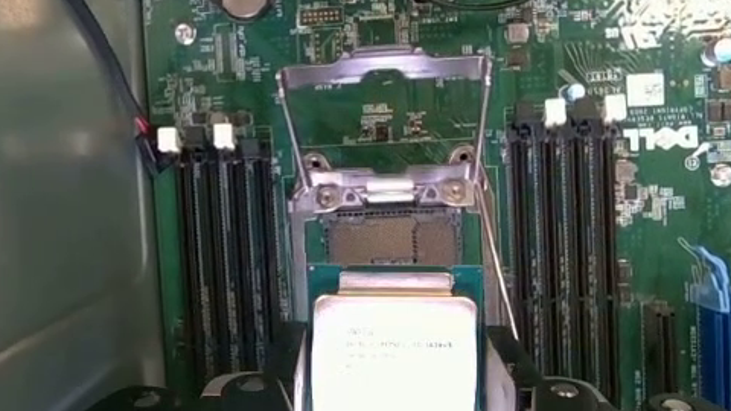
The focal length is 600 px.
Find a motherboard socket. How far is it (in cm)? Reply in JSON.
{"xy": [390, 236], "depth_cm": 21.9}
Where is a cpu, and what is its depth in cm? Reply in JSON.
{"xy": [393, 379], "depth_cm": 13.8}
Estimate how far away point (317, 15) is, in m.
0.224
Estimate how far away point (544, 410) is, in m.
0.098
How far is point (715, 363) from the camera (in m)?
0.211
